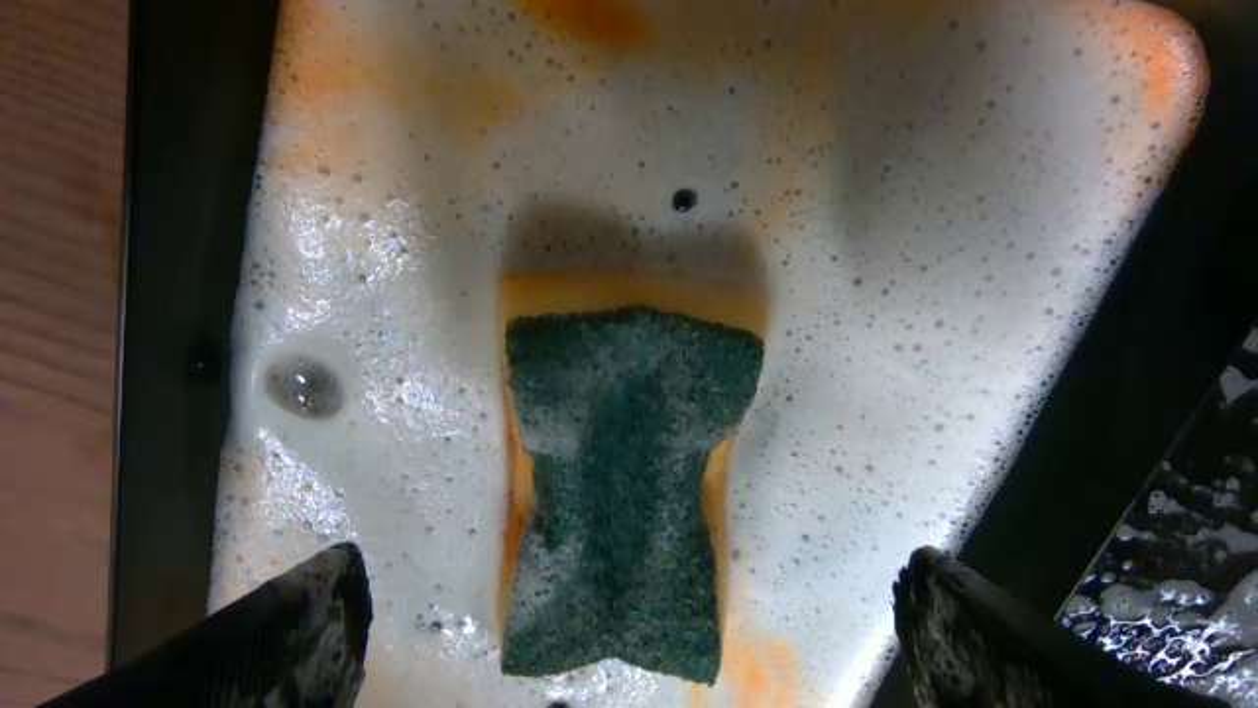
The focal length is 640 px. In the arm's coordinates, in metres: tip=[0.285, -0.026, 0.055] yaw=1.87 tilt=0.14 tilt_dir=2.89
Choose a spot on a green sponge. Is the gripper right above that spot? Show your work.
Green sponge: at (626, 472)
Spot straight below the gripper: (616, 460)
Gap right in the image: about 0.002 m
Gap up in the image: about -0.003 m
Image right, in the arm's axes = (cos(yaw), sin(yaw)) = (cos(1.87), sin(1.87)) = (-0.295, 0.956)
Image up, in the arm's axes = (-sin(yaw), cos(yaw)) = (-0.956, -0.295)
Move = gap right * image right + gap up * image up = 0.002 * (-0.295, 0.956) + (-0.003) * (-0.956, -0.295) = (0.002, 0.003) m
Target = tip + move = (0.285, -0.026) + (0.002, 0.003) = (0.287, -0.023) m
Distance to move = sqrt(0.002^2 + 0.003^2) = 0.004 m
Lined up (within 0.02 m)? 0.004 < 0.02, so yes
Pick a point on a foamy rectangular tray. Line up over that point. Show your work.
Foamy rectangular tray: at (173, 317)
Spot straight below the gripper: (616, 460)
Gap right in the image: about -0.097 m
Gap up in the image: about 0.024 m
Image right, in the arm's axes = (cos(yaw), sin(yaw)) = (cos(1.87), sin(1.87)) = (-0.295, 0.956)
Image up, in the arm's axes = (-sin(yaw), cos(yaw)) = (-0.956, -0.295)
Move = gap right * image right + gap up * image up = -0.097 * (-0.295, 0.956) + 0.024 * (-0.956, -0.295) = (0.006, -0.100) m
Target = tip + move = (0.285, -0.026) + (0.006, -0.100) = (0.291, -0.126) m
Distance to move = sqrt(0.006^2 + (-0.100)^2) = 0.100 m
Lined up before moving (within 0.02 m)? 0.100 >= 0.02, so no
